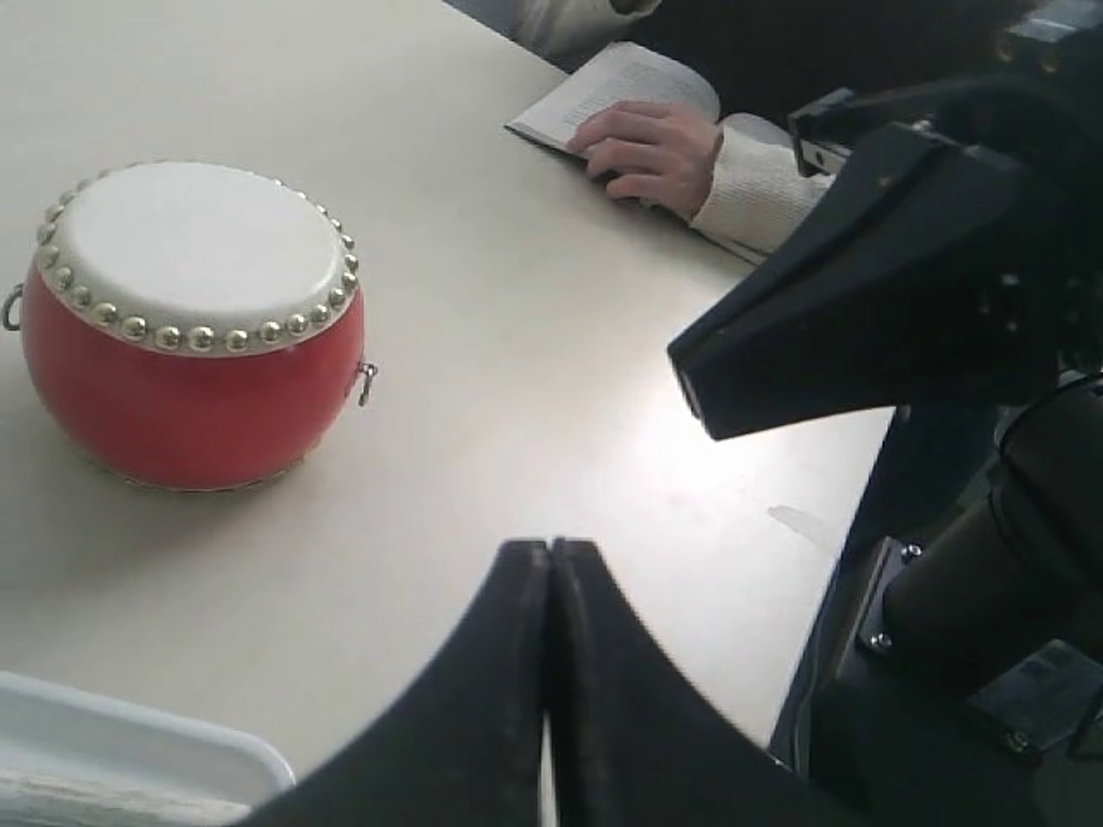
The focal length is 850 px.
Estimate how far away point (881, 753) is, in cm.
36.9
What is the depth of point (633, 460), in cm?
48.3
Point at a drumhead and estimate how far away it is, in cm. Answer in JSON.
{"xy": [193, 259], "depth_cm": 32.9}
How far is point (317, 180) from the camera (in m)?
0.587
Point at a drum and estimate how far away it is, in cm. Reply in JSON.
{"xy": [190, 314], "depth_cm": 31.1}
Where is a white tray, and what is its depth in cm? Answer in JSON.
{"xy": [66, 733], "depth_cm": 29.8}
